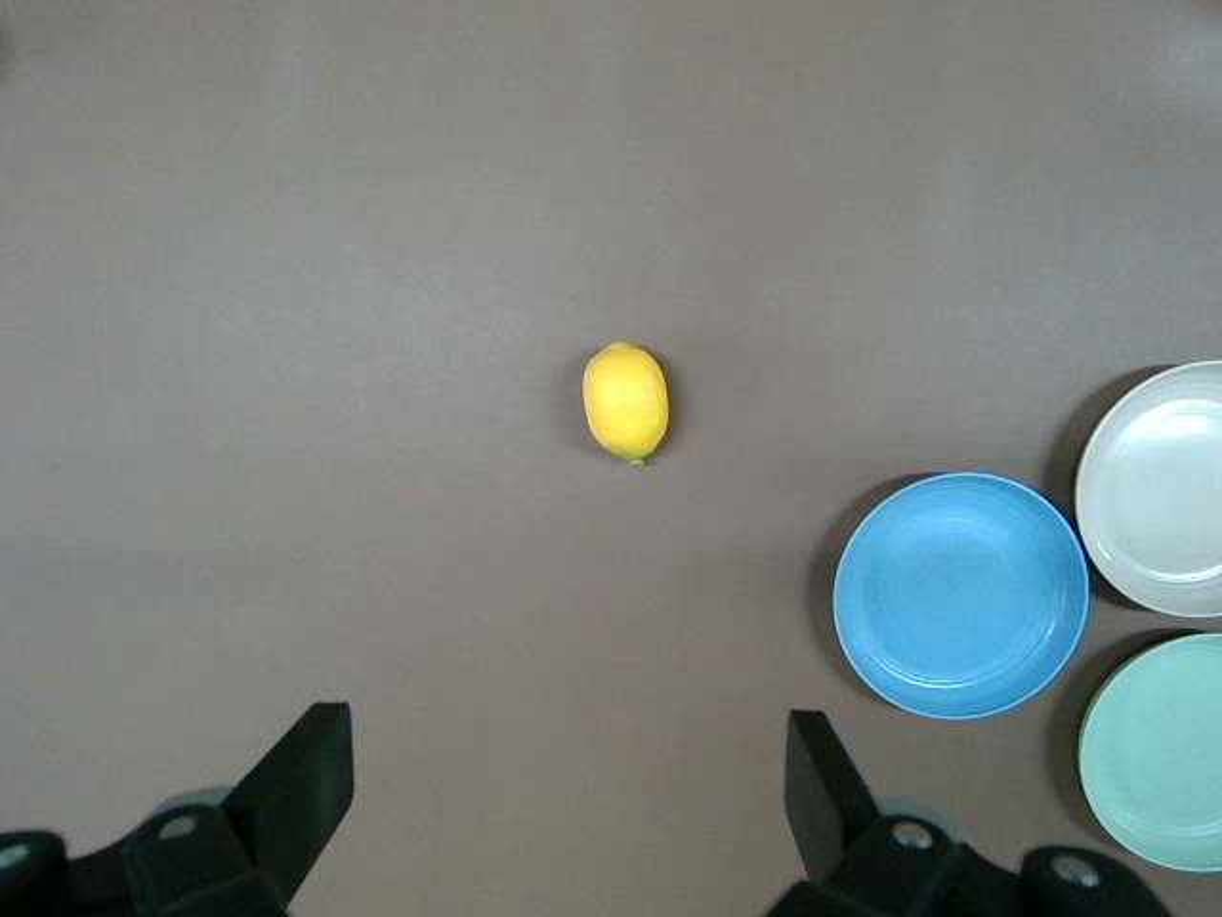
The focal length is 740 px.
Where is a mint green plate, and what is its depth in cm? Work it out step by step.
Pixel: (1152, 730)
Edge pixels: (1150, 650), (1150, 860)
Apparent size = 860 - 650 = 210 px
True size ≈ 16.7 cm
Distance from the camera = focal length × true size / apparent size = 740 × 16.7 / 210 = 58.8 cm
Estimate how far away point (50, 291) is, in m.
0.601
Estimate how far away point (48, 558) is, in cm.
62.3
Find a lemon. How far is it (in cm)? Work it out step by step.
Pixel: (621, 383)
Edge pixels: (625, 342), (625, 459)
Apparent size = 459 - 342 = 117 px
True size ≈ 8.6 cm
Distance from the camera = focal length × true size / apparent size = 740 × 8.6 / 117 = 54.4 cm
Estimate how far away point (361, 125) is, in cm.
58.1
